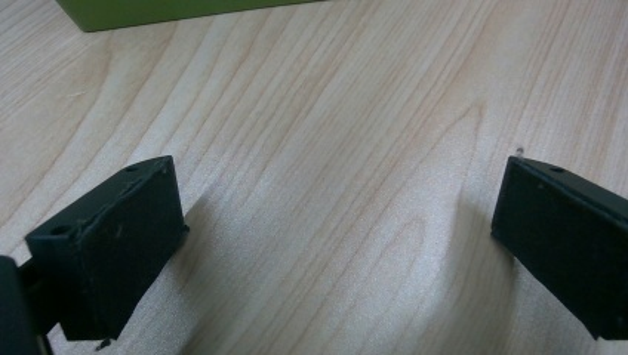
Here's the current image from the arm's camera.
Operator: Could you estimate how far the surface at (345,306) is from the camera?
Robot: 91 millimeters
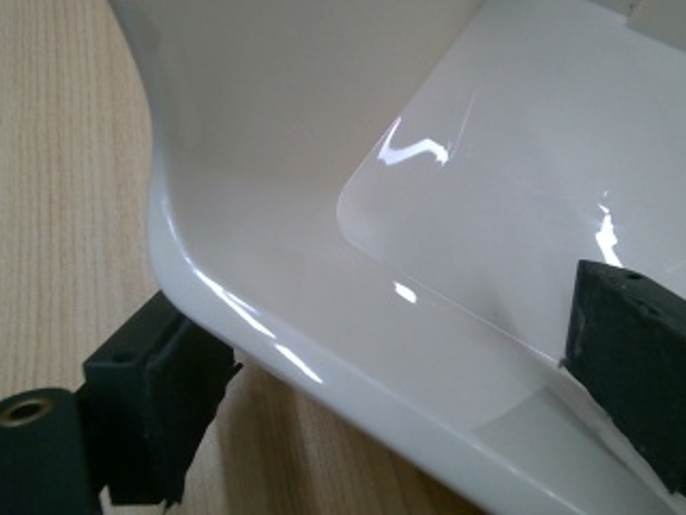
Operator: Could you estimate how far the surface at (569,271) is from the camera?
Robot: 125 millimeters
